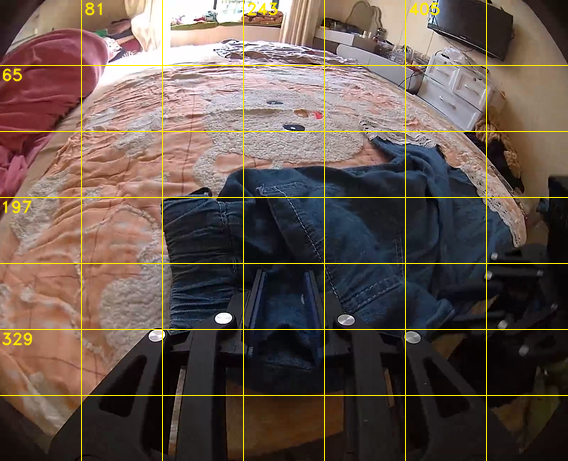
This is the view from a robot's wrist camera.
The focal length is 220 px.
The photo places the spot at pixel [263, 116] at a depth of 12.4 inches.
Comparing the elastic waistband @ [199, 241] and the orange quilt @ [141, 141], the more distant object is the orange quilt.
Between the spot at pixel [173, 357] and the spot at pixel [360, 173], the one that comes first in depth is the spot at pixel [173, 357].
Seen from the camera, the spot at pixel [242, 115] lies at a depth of 12.1 inches.
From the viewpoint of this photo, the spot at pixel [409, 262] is 5.9 inches away.
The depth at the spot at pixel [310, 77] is 21.7 inches.
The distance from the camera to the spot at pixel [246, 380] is 3.3 inches.
